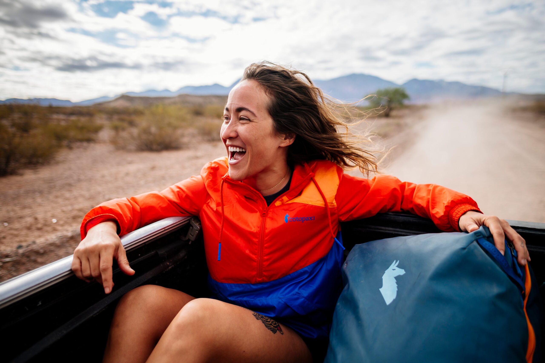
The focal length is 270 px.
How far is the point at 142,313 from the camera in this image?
1216 millimetres

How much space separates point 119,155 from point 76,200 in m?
4.62

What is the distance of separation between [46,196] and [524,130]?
18.8m

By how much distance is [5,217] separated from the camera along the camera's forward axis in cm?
408

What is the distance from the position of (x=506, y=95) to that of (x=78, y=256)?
5609 centimetres

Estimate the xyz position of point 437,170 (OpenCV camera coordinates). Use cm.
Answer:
(424, -28, 707)

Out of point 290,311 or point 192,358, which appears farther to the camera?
point 290,311

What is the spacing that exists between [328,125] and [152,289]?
4.61 ft

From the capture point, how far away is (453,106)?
4059 centimetres

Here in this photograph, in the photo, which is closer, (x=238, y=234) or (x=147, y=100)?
(x=238, y=234)

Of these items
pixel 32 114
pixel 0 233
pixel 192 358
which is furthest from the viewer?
pixel 32 114

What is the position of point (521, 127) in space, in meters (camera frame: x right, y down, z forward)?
(13.46, -2.89, 14.85)

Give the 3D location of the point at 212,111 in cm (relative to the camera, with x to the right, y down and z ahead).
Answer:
(-497, -578, 2270)

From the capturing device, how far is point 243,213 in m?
1.48

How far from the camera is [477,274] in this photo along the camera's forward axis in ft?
3.04

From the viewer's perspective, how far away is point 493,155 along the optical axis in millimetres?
8844

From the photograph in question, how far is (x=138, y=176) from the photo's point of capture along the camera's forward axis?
256 inches

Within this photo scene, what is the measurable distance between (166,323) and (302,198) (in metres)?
0.91

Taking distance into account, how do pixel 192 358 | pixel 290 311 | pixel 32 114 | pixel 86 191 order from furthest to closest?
1. pixel 32 114
2. pixel 86 191
3. pixel 290 311
4. pixel 192 358

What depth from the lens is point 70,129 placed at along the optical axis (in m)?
10.2

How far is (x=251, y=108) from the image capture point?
60.3 inches

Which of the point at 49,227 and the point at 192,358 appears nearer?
the point at 192,358

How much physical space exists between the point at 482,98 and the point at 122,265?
6151cm
